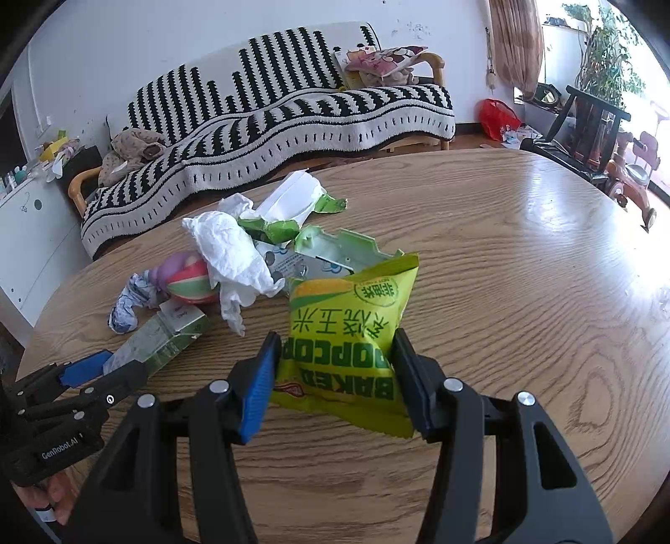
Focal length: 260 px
**What's the depth to the torn green-and-white carton near (293, 209)? Report lengths in cm.**
23.3 centimetres.

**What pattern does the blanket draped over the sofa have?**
It has rows of black and white stripes.

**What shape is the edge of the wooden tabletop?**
The edge of the tabletop is curved and rounded.

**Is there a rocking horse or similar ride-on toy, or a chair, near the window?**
Yes, a dark wooden chair stands near the window.

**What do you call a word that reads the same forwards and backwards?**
It is called a palindrome.

**closer one? point (470, 96) / the popcorn bag near (348, 335)**
The popcorn bag near (348, 335).

